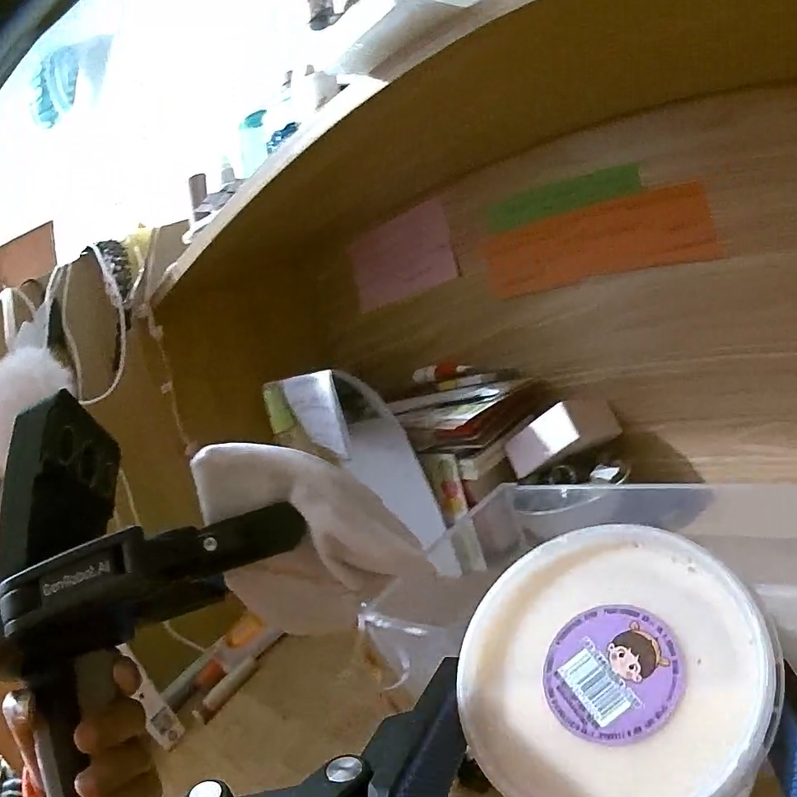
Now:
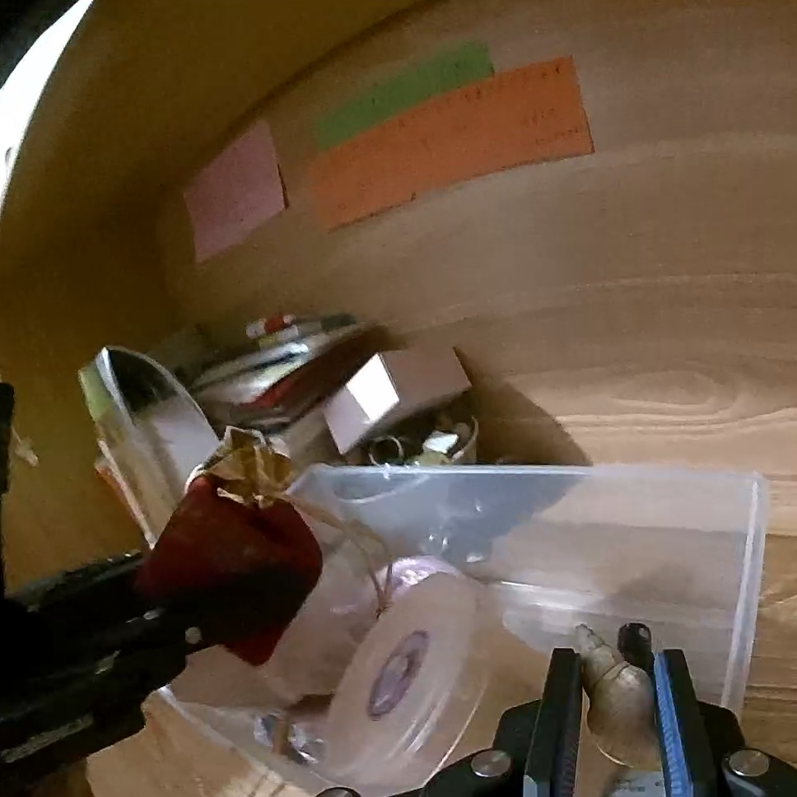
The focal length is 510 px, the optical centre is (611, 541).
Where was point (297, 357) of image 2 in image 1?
[487, 399]
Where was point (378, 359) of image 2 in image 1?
[560, 405]
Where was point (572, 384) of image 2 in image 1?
[701, 433]
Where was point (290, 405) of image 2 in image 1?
[483, 435]
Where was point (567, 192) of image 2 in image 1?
[700, 287]
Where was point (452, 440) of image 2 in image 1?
[614, 471]
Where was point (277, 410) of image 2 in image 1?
[472, 438]
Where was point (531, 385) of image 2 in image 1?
[670, 433]
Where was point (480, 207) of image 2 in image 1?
[633, 294]
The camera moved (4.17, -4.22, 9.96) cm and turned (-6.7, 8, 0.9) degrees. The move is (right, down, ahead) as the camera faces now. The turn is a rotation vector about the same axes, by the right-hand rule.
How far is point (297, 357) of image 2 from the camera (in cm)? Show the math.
Same point in image 1: (487, 399)
Lens distortion: too large to triangulate
Estimated depth ~ 26.0 cm
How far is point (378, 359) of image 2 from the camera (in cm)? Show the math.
Same point in image 1: (560, 405)
Lens distortion: too large to triangulate
Estimated depth ~ 25.8 cm
